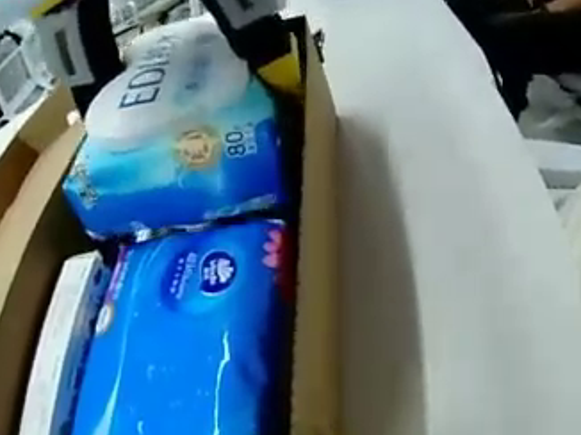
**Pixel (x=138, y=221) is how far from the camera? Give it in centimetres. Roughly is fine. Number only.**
16

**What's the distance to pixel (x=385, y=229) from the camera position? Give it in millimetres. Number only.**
220

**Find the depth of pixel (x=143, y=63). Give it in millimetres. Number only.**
169

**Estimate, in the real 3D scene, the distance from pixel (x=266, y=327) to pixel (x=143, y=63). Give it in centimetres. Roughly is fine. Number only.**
14

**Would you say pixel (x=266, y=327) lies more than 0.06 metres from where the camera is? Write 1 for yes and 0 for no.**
1

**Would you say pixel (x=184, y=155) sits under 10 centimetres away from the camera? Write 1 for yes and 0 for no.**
0

